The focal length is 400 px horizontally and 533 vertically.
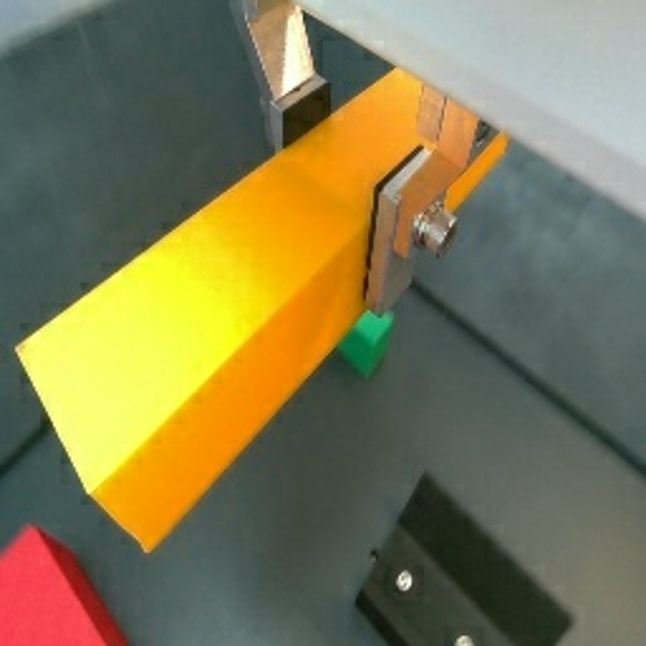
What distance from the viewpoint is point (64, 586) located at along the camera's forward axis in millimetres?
247

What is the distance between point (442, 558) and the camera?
30.3 cm

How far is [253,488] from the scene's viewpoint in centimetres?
33.4

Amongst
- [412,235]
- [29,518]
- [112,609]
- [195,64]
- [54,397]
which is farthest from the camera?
[195,64]

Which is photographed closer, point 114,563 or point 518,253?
point 114,563

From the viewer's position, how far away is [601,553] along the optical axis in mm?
321

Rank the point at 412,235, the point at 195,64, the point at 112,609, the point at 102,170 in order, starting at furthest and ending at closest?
the point at 195,64 → the point at 102,170 → the point at 112,609 → the point at 412,235

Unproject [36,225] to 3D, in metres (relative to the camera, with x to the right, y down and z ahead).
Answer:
(-0.239, -0.064, 0.335)

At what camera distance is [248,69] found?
454 mm

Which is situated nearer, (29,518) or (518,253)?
(29,518)

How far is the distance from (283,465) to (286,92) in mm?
256

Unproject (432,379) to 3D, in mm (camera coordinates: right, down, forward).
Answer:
(115, 40, 388)

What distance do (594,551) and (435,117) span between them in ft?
1.12

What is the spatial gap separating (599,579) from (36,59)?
1.851 ft

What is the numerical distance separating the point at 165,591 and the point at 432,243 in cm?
28.8

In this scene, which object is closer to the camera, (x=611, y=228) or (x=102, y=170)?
(x=611, y=228)

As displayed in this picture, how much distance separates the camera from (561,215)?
0.35 m

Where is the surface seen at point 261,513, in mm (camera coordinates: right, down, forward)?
(-45, 116, 325)

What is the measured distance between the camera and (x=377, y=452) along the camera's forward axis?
0.35 meters

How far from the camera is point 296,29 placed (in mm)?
141

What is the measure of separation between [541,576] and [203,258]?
0.33 m

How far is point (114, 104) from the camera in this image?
0.37 m

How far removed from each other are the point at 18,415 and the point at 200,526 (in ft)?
0.57
